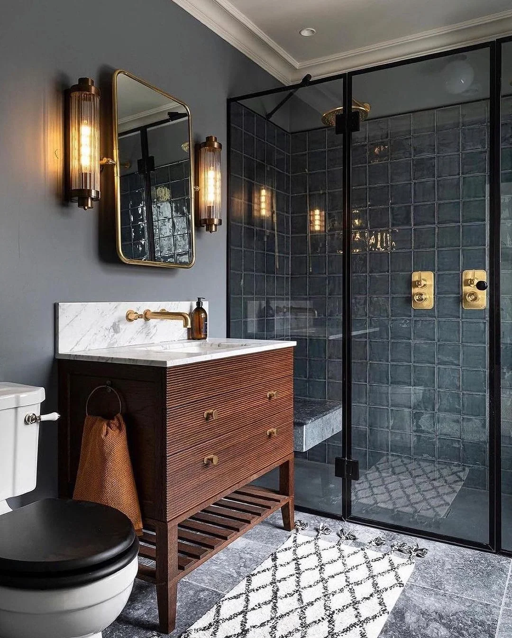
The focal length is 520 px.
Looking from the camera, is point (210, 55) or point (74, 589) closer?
point (74, 589)

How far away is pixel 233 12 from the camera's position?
271cm

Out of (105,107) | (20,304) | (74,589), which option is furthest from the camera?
(105,107)

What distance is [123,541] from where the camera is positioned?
1304mm

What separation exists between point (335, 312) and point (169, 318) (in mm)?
853

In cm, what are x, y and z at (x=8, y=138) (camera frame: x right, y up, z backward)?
(-85, 62, -181)

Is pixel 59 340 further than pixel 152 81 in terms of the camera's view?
No

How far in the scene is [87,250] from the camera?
209 centimetres

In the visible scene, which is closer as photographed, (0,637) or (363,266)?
(0,637)

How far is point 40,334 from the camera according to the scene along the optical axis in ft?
6.27

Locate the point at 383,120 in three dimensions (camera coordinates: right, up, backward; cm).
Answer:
(61, 94, -249)

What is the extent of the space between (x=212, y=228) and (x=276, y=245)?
36 centimetres

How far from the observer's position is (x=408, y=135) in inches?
95.6

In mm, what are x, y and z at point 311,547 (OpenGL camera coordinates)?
(241, -997, -2287)

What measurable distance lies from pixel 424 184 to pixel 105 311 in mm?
1533

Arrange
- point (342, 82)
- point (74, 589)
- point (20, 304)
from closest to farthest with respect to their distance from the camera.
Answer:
point (74, 589) → point (20, 304) → point (342, 82)

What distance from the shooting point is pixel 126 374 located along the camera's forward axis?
5.95 feet

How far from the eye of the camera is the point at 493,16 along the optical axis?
2734 millimetres

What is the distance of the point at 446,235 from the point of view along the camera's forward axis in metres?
2.37

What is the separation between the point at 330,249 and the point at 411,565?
147 centimetres

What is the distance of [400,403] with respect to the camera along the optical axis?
2475mm

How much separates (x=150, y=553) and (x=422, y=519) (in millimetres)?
1259

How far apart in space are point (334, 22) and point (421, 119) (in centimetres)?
88
